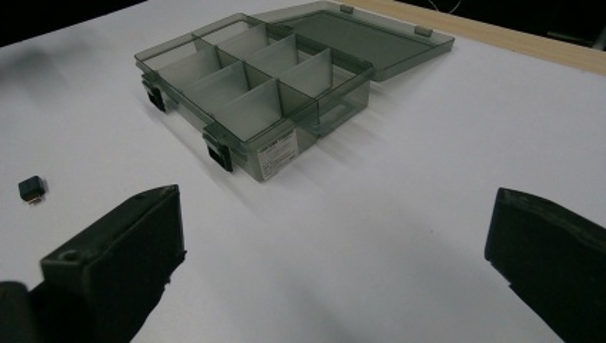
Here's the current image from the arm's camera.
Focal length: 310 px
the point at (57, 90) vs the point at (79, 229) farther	The point at (57, 90)
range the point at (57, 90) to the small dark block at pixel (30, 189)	0.18 meters
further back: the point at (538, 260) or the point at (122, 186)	The point at (122, 186)
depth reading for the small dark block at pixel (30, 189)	0.24 meters
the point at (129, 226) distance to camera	0.07 meters
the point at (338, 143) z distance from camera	0.25 meters
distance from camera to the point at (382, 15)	0.43 meters
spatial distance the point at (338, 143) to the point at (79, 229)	0.20 meters
